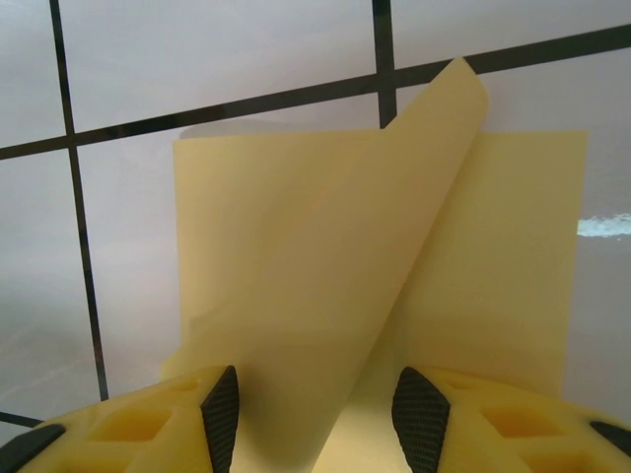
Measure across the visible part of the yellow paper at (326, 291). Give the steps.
Real size ≈ 9.8 cm
Edge pixels: (241, 411), (477, 81)
Size in pixels = √((477 - 241)² + (411 - 81)²) = 406 px
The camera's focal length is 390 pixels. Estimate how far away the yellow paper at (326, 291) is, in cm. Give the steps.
Distance = focal length · real size / size in pixels = 390 · 9.8 / 406 = 9.4 cm
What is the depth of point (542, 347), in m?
0.079
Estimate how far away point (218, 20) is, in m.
0.098
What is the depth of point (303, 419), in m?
0.100
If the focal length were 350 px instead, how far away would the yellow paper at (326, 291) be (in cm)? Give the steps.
Distance = focal length · real size / size in pixels = 350 · 9.8 / 406 = 8.4 cm
